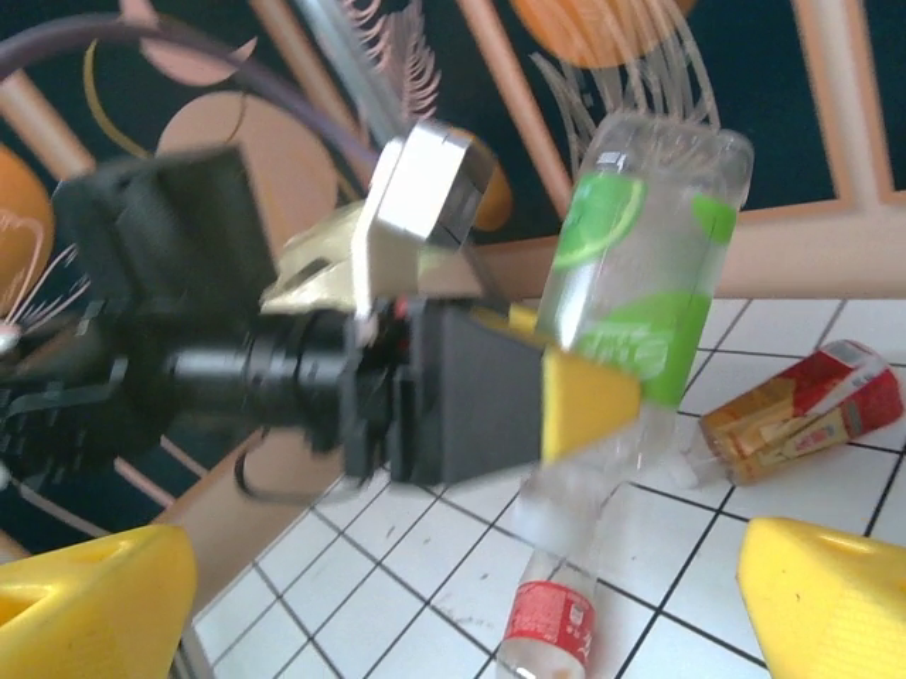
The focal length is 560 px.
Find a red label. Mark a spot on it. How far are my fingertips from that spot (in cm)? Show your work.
Where the fingertips would meet: at (465, 551), depth: about 9.3 cm
Red label: at (552, 614), depth: about 39.9 cm
Ahead = object depth - fingertip depth = 39.9 - 9.3 = 30.6 cm
Right of the fingertips: about 7.0 cm
Down from the fingertips: about 15.9 cm
Distance = sqrt(ahead^2 + right^2 + down^2) = sqrt(30.6^2 + 7.0^2 + 15.9^2) = 35.2 cm
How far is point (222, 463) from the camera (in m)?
0.792
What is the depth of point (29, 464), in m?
0.232
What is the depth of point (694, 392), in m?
0.593
